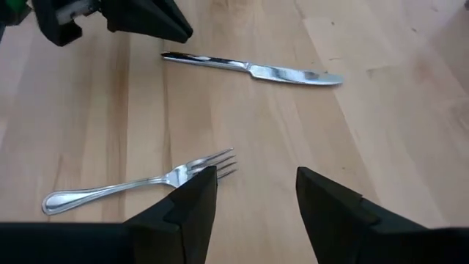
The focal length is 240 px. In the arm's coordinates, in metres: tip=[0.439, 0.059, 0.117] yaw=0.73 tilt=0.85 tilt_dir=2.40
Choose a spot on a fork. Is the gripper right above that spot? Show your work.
Fork: pixel (61, 201)
Spot straight below the gripper: (262, 214)
Error right in the picture ≈ -0.193 m
Error up in the picture ≈ 0.012 m
Picture right, in the arm's axes = (cos(yaw), sin(yaw)) = (cos(0.73), sin(0.73)) = (0.745, 0.667)
Picture up, in the arm's axes = (-sin(yaw), cos(yaw)) = (-0.667, 0.745)
Move = error right × picture right + error up × picture up = -0.193 × (0.745, 0.667) + 0.012 × (-0.667, 0.745) = (-0.152, -0.120) m
New position = tip + move = (0.439, 0.059) + (-0.152, -0.120) = (0.287, -0.061) m
Distance to move = √((-0.152)² + (-0.120)²) = 0.194 m
Lined up (within 0.02 m)? 0.194 ≥ 0.02, so no
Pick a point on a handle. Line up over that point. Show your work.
Handle: pixel (215, 62)
Spot straight below the gripper: (262, 214)
Error right in the picture ≈ -0.049 m
Error up in the picture ≈ 0.179 m
Picture right, in the arm's axes = (cos(yaw), sin(yaw)) = (cos(0.73), sin(0.73)) = (0.745, 0.667)
Picture up, in the arm's axes = (-sin(yaw), cos(yaw)) = (-0.667, 0.745)
Move = error right × picture right + error up × picture up = -0.049 × (0.745, 0.667) + 0.179 × (-0.667, 0.745) = (-0.156, 0.101) m
New position = tip + move = (0.439, 0.059) + (-0.156, 0.101) = (0.283, 0.160) m
Distance to move = √((-0.156)² + 0.101²) = 0.186 m
Already lined up (within 0.02 m)? 0.186 ≥ 0.02, so no
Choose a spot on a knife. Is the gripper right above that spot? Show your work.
Knife: pixel (287, 75)
Spot straight below the gripper: (262, 214)
Error right in the picture ≈ 0.037 m
Error up in the picture ≈ 0.156 m
Picture right, in the arm's axes = (cos(yaw), sin(yaw)) = (cos(0.73), sin(0.73)) = (0.745, 0.667)
Picture up, in the arm's axes = (-sin(yaw), cos(yaw)) = (-0.667, 0.745)
Move = error right × picture right + error up × picture up = 0.037 × (0.745, 0.667) + 0.156 × (-0.667, 0.745) = (-0.076, 0.141) m
New position = tip + move = (0.439, 0.059) + (-0.076, 0.141) = (0.363, 0.200) m
Distance to move = √((-0.076)² + 0.141²) = 0.160 m
Lined up (within 0.02 m)? 0.160 ≥ 0.02, so no
